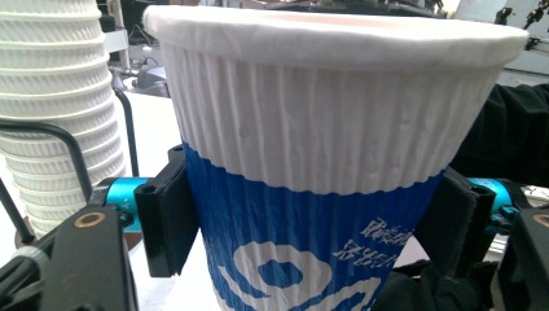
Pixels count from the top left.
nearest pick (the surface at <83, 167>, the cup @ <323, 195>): The cup @ <323, 195>
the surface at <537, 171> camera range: 31.0 cm
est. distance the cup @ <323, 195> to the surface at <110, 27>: 287.2 cm
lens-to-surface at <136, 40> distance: 334.3 cm
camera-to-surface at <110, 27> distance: 233.4 cm
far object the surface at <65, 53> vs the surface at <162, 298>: The surface at <162, 298>
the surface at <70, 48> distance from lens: 16.8 cm
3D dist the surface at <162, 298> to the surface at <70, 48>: 18.7 cm
